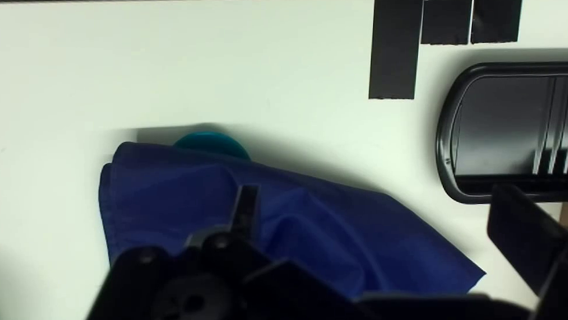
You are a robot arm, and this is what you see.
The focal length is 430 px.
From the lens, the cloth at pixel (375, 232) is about 45 centimeters away.
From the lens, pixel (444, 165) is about 46 centimeters away.
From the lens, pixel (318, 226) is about 44 centimeters away.
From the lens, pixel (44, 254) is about 53 centimeters away.
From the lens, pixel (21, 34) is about 44 centimeters away.
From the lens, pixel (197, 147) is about 46 centimeters away.
